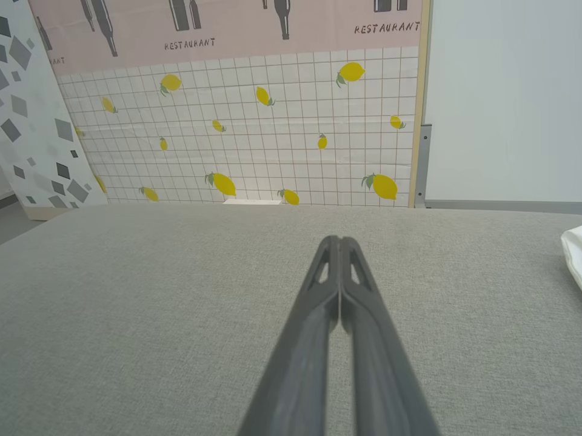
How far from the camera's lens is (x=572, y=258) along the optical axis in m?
0.273

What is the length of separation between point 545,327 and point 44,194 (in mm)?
1822

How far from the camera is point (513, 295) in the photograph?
10.77 inches

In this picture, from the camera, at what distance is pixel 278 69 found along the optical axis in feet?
2.942

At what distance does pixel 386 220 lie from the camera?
17.40 inches

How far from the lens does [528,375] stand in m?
0.205

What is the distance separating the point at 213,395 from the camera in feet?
0.796

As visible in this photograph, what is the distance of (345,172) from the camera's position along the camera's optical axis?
3.200 feet

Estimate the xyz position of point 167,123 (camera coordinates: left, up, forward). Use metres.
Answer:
(0.419, 0.325, 1.090)

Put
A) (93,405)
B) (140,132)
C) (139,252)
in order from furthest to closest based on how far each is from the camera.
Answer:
1. (140,132)
2. (139,252)
3. (93,405)

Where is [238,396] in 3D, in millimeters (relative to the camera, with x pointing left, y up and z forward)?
(40, -139, 237)

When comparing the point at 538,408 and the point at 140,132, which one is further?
the point at 140,132

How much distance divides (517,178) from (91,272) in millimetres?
1188

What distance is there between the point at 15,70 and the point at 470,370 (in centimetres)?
164.4

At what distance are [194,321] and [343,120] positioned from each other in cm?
76.1

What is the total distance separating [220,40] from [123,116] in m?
0.470

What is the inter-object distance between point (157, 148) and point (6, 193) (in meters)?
1.360

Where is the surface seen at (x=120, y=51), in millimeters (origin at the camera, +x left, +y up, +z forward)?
(541, 536, 1017)

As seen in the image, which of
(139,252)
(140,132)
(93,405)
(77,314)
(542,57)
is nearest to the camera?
(93,405)

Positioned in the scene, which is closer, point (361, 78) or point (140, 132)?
point (361, 78)

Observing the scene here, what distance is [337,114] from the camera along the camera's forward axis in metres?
0.900

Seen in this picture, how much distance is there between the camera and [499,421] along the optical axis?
0.184m

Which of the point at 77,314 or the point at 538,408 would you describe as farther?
the point at 77,314
